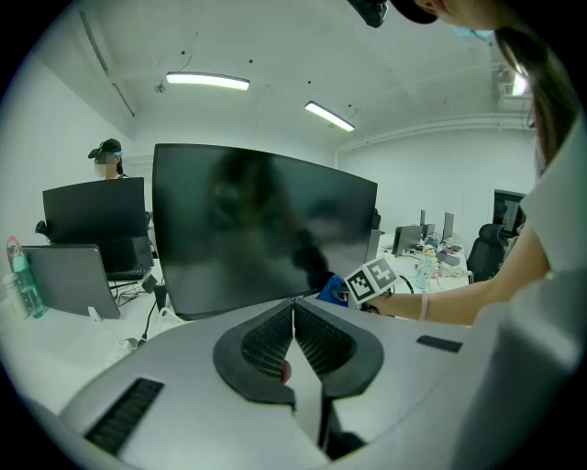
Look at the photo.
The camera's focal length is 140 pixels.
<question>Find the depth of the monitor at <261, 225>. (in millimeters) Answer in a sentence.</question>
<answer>In camera coordinates, the monitor at <261, 225> has a depth of 278 millimeters.</answer>
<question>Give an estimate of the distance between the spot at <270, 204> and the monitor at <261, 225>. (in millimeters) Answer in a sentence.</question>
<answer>The segment joining the spot at <270, 204> and the monitor at <261, 225> has a length of 46 millimeters.</answer>
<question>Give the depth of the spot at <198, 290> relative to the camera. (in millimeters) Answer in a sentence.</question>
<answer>The z-distance from the camera to the spot at <198, 290> is 243 millimeters.</answer>
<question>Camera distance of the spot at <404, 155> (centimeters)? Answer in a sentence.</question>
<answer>The estimated depth of the spot at <404, 155> from the camera is 225.8 centimeters.</answer>
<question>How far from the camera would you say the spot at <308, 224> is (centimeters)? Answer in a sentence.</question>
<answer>The spot at <308, 224> sits 33.2 centimeters from the camera.</answer>
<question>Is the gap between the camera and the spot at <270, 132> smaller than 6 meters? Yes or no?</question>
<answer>Yes.</answer>
